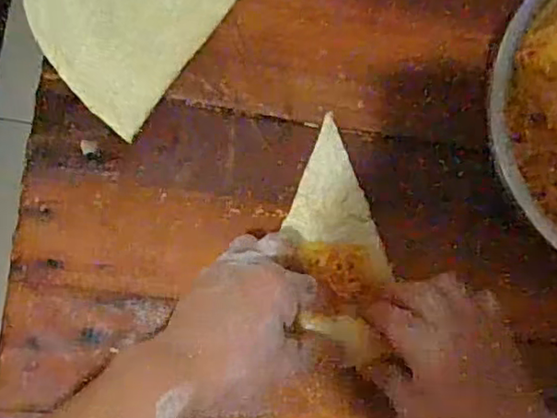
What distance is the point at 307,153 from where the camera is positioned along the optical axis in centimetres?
47.8

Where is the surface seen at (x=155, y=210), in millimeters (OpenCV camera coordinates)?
(-95, 1, 467)

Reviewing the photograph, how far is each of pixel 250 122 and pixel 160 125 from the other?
0.228 ft

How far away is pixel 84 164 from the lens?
46.3 centimetres

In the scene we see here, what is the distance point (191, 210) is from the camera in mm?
470

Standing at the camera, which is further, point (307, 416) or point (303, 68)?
point (303, 68)

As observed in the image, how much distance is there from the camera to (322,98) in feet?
1.593

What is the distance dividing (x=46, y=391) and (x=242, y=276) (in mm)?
182

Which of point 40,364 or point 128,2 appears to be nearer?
point 40,364

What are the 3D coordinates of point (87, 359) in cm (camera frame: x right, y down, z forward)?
(-14.0, 11.0, 43.8)

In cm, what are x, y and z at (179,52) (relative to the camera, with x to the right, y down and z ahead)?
(-7.8, -12.0, 48.4)

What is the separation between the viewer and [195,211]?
47.0 centimetres

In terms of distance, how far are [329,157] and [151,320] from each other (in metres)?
0.184

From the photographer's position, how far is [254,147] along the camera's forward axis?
0.478 m

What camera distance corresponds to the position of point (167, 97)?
479 mm

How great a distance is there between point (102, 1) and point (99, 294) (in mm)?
224

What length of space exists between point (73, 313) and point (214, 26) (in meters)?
0.246

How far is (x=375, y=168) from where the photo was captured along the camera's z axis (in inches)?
18.66

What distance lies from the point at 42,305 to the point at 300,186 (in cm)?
21.2

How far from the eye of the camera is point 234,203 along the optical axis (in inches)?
18.55
